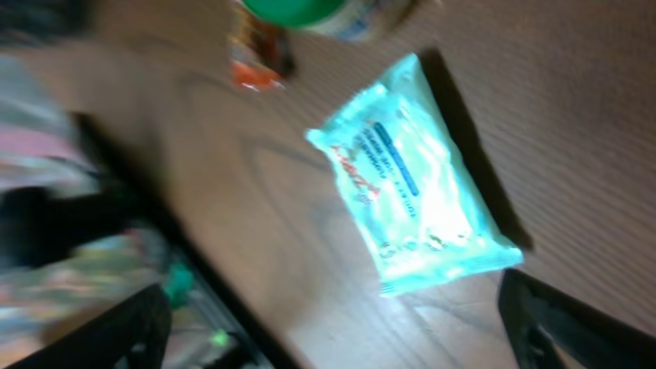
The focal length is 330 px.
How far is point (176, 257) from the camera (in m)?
0.40
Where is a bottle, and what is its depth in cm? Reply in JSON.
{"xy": [346, 19], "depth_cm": 17.0}
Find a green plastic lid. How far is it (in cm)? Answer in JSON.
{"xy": [283, 16], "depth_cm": 15.9}
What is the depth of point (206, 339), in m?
0.38
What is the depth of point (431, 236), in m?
0.19
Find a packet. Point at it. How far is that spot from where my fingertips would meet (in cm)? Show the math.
Where the fingertips would meet: pixel (324, 305), depth ≈ 9.5 cm
Packet: pixel (436, 241), depth ≈ 19.2 cm
Ahead = object depth - fingertip depth = 19.2 - 9.5 = 9.7 cm
Right of the fingertips ≈ 6.5 cm
Down from the fingertips ≈ -0.1 cm
Total distance = √(ahead² + right² + down²) = √(9.7² + 6.5² + (-0.1)²) = 11.7 cm
